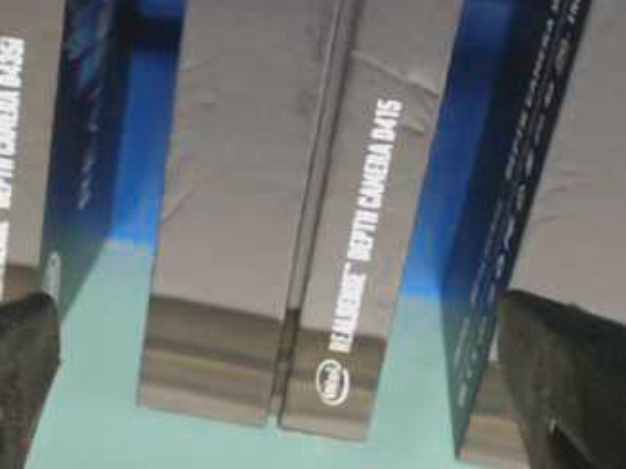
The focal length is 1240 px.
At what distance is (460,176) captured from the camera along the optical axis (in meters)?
0.359

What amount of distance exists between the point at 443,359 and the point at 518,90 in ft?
0.292

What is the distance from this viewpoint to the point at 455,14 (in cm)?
24.6

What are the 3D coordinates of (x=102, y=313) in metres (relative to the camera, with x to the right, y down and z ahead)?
(-0.066, 0.025, 0.385)

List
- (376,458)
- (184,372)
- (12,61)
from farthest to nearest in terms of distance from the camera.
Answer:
1. (376,458)
2. (184,372)
3. (12,61)

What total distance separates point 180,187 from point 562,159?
0.263 ft

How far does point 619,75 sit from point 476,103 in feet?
0.338

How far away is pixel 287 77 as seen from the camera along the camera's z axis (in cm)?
25.3

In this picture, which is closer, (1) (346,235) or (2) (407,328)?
(1) (346,235)

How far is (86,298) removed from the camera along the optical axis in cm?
38.3

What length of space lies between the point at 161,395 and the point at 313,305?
0.043 m

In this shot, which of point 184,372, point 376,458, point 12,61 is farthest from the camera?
point 376,458

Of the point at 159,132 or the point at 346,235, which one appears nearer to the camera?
the point at 346,235

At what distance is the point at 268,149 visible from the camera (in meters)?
0.259

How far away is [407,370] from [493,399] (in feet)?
0.247

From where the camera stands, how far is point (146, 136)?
0.354 metres

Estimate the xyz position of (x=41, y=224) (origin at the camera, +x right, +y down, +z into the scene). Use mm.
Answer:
(-60, -2, 271)

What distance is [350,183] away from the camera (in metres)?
0.261

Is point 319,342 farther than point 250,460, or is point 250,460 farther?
point 250,460

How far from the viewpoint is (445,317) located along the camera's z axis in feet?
1.134

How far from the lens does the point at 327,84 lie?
0.253 metres

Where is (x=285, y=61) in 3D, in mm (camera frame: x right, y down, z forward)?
(-6, -35, 252)

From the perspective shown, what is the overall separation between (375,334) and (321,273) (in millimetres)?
19
